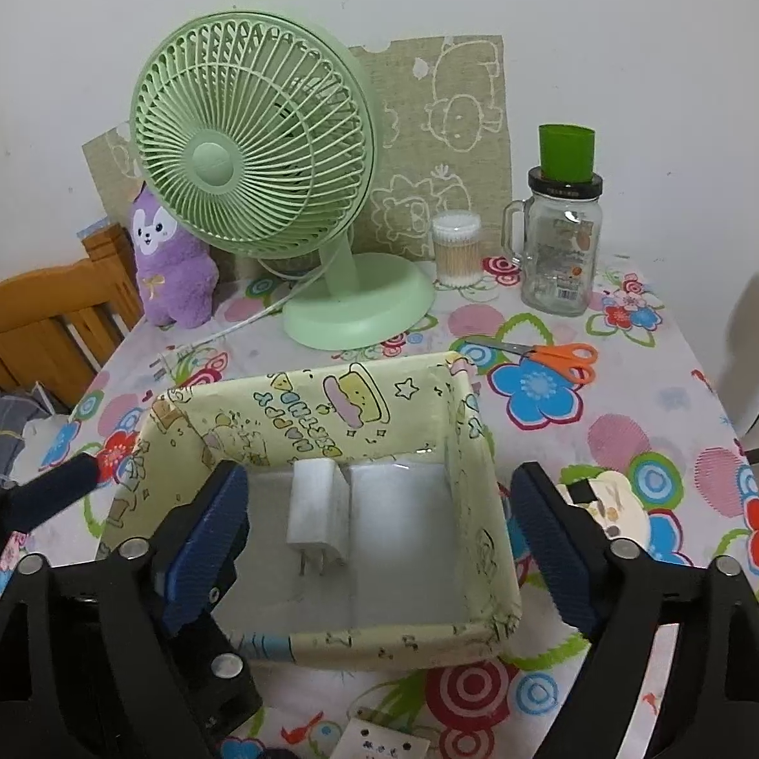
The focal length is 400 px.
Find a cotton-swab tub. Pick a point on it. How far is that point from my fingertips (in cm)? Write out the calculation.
Where the fingertips would meet: pixel (381, 471), depth ≈ 12.9 cm
Cotton-swab tub: pixel (456, 249), depth ≈ 41.7 cm
Ahead = object depth − fingertip depth = 41.7 − 12.9 = 28.8 cm
Right of the fingertips ≈ 8.5 cm
Down from the fingertips ≈ -15.9 cm
Straight-line distance = √(ahead² + right² + down²) = √(28.8² + 8.5² + (-15.9)²) = 34.0 cm
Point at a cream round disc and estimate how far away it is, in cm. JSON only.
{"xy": [615, 507], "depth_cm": 21.6}
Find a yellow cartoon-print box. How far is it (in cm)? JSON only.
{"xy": [317, 417], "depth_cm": 24.6}
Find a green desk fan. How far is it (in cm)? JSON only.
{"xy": [253, 158], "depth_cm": 23.4}
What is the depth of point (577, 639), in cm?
16.7
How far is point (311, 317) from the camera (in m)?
0.417
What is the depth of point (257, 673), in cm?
18.0
